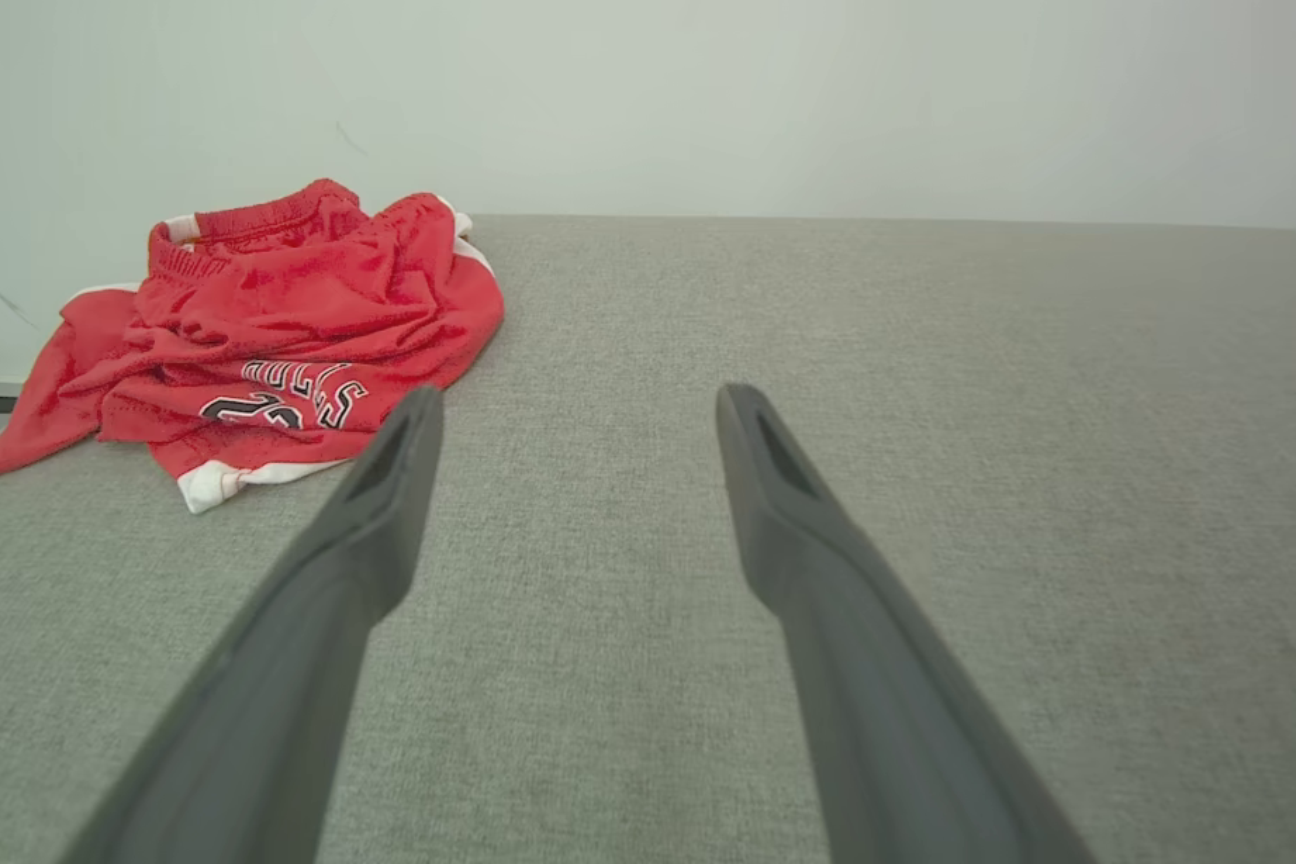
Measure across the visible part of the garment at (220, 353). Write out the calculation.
Physical span ≈ 23.9 cm
Endpoints: (6, 427), (488, 261)
Apparent span = √((488 - 6)² + (427 - 261)²) = 510 px
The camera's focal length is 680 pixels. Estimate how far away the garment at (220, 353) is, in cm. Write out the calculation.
Distance = focal length · physical span / apparent span = 680 · 23.9 / 510 = 31.9 cm
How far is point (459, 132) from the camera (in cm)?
61.0
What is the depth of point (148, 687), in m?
0.197
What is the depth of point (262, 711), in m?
0.060
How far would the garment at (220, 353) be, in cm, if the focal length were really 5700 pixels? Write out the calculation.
Distance = focal length · physical span / apparent span = 5700 · 23.9 / 510 = 267.1 cm
